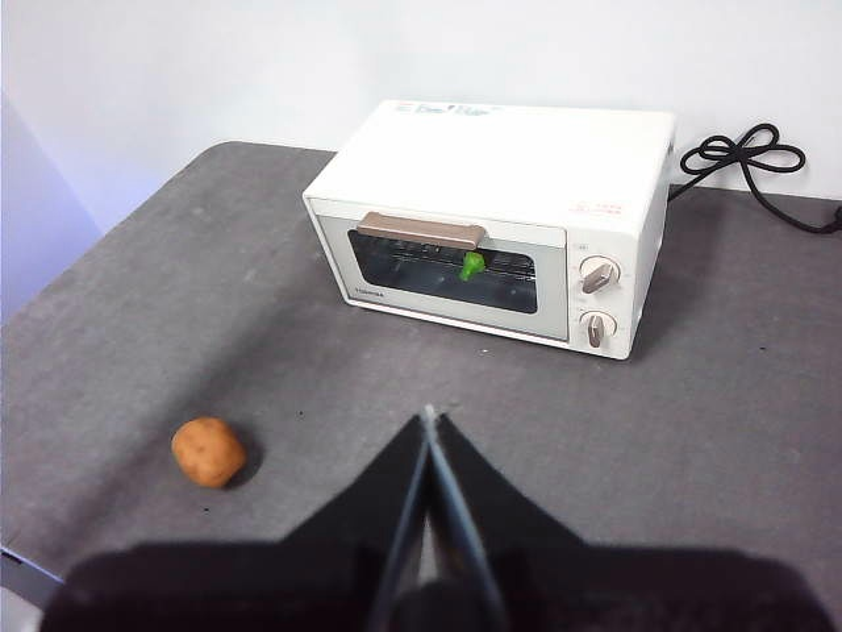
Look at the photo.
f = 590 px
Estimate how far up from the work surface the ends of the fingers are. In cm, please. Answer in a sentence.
The tips are 44.4 centimetres up.
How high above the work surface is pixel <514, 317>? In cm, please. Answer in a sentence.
It's 5.7 centimetres up.
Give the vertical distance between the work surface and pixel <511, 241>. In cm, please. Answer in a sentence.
It's 17.2 centimetres up.
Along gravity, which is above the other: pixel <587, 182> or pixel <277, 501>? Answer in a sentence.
It's pixel <587, 182>.
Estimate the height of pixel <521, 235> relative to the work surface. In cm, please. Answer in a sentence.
Its height is 18.3 centimetres.
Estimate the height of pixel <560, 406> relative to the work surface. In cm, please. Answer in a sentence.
Its height is 0.0 centimetres.
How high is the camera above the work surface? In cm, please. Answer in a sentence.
It's 55.8 centimetres up.
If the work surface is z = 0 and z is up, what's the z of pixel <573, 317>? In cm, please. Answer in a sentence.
Its height is 8.1 centimetres.
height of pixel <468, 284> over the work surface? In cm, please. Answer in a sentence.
Its height is 8.3 centimetres.
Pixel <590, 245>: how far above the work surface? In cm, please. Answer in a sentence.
It's 18.4 centimetres up.
